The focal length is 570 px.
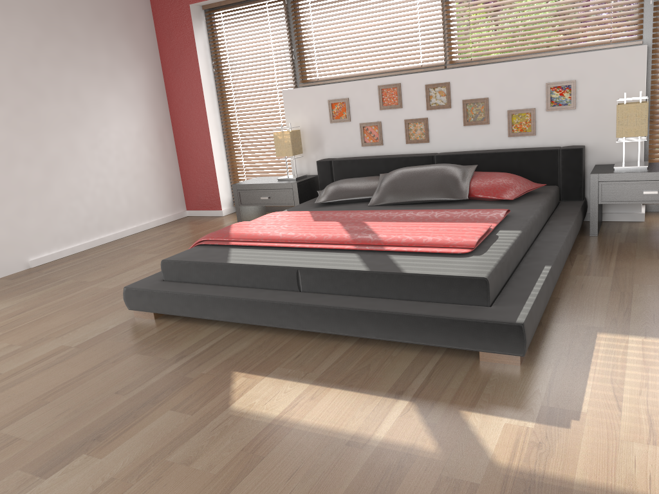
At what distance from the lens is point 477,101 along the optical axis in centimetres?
438

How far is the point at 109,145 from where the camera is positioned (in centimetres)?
536

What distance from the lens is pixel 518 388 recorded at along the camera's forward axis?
2070 mm

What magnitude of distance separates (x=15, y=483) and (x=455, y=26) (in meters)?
4.24

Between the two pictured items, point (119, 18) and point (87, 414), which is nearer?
point (87, 414)

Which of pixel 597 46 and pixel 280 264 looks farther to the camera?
pixel 597 46

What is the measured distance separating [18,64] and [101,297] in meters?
2.23

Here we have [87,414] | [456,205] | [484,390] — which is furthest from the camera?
[456,205]

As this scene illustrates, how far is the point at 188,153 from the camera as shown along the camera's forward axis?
605 centimetres

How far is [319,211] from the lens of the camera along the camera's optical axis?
3.92 m

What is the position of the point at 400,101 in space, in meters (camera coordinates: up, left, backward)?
(1.19, -0.58, -4.67)

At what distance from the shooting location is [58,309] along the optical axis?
11.7 feet

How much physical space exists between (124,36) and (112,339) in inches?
143

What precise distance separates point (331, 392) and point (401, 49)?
3.53 meters

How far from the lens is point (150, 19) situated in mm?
5751

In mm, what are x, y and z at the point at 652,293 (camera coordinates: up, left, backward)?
(-228, -1577, -2783)

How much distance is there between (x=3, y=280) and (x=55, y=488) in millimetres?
3145

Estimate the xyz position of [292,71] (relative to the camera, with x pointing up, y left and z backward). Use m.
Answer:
(1.66, 0.35, -5.39)

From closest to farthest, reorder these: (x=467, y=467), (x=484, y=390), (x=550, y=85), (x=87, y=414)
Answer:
1. (x=467, y=467)
2. (x=484, y=390)
3. (x=87, y=414)
4. (x=550, y=85)

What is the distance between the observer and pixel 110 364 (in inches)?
105

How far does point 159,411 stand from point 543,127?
3.38 metres

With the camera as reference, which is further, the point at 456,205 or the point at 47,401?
the point at 456,205

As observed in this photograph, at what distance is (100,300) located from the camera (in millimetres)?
3652
